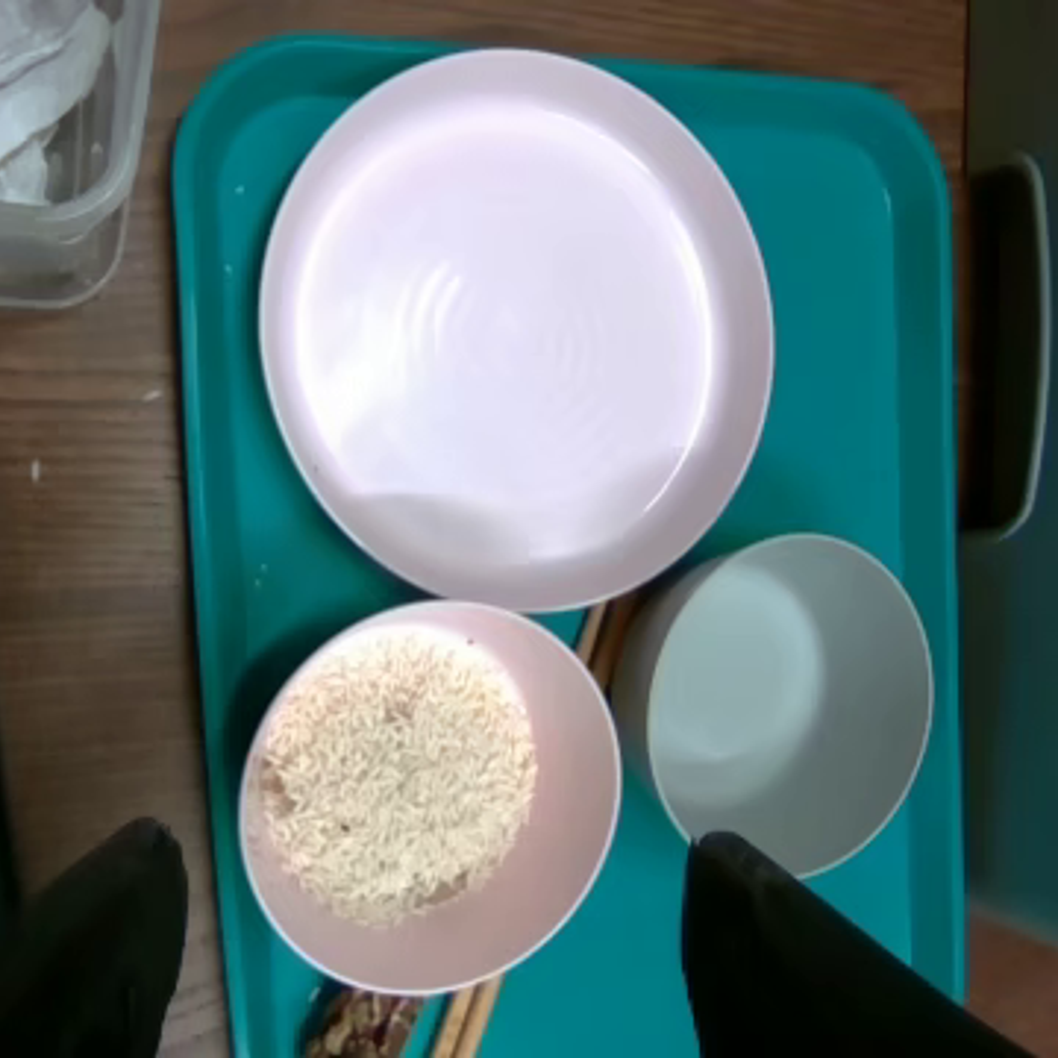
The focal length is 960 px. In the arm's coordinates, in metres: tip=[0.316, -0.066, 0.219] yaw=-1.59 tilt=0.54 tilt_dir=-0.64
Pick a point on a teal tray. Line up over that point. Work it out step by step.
Teal tray: at (818, 145)
Going straight down, the gripper lands at: (207, 623)
Gap right in the picture ≈ 0.237 m
Gap up in the picture ≈ 0.183 m
Picture right, in the arm's axes = (cos(yaw), sin(yaw)) = (cos(-1.59), sin(-1.59)) = (-0.019, -1.000)
Picture up, in the arm's axes = (-sin(yaw), cos(yaw)) = (1.000, -0.019)
Move = gap right × picture right + gap up × picture up = 0.237 × (-0.019, -1.000) + 0.183 × (1.000, -0.019) = (0.178, -0.240) m
New position = tip + move = (0.316, -0.066) + (0.178, -0.240) = (0.494, -0.306) m
Distance to move = √(0.178² + (-0.240)²) = 0.299 m
Lined up to begin with (within 0.02 m)? 0.299 ≥ 0.02, so no
